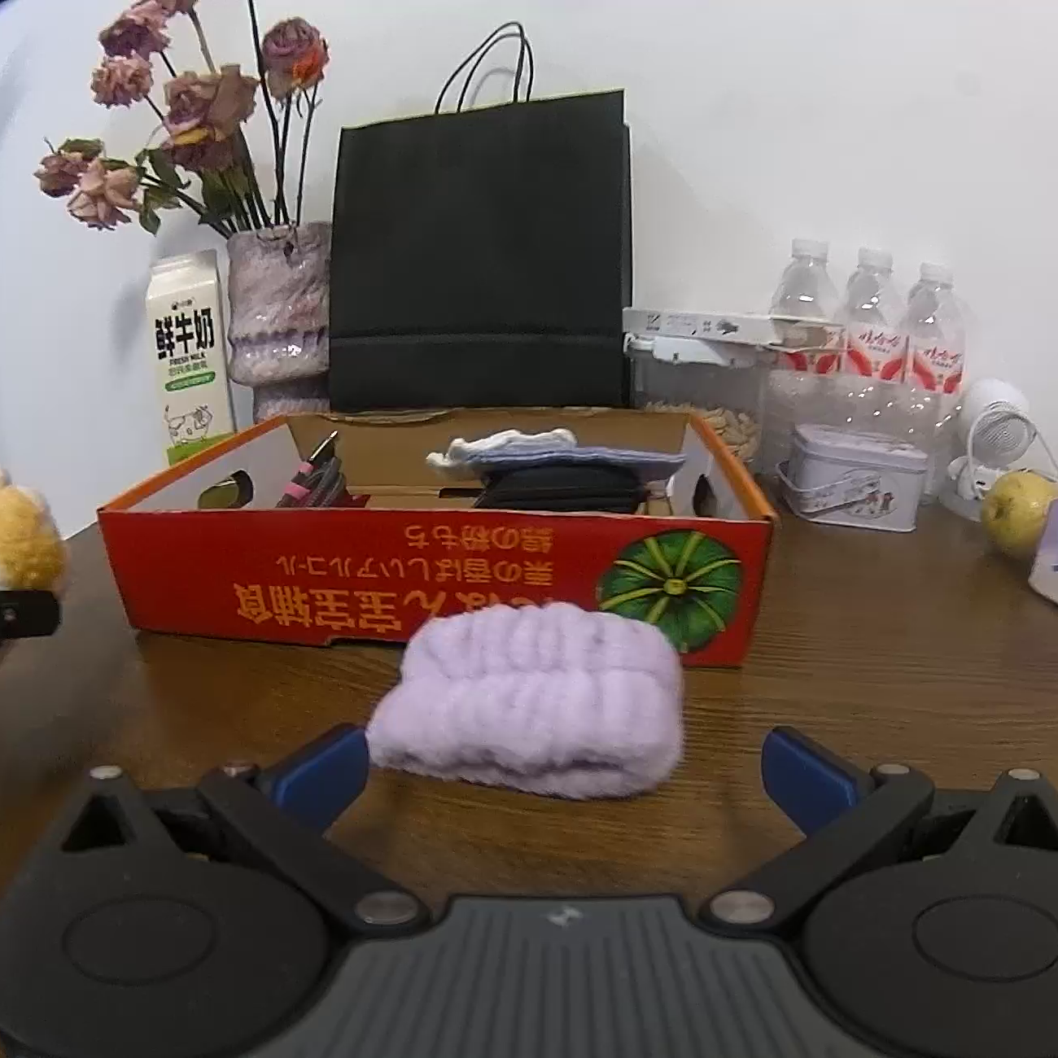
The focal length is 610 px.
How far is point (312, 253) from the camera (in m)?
0.440
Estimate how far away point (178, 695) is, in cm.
22.9
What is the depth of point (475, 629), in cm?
20.3
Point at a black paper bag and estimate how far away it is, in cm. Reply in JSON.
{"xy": [481, 261], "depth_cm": 41.9}
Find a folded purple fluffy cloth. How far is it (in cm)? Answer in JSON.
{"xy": [534, 705], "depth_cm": 17.4}
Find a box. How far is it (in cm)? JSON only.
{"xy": [436, 587], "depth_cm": 24.7}
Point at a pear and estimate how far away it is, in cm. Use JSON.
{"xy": [1018, 505], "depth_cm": 35.3}
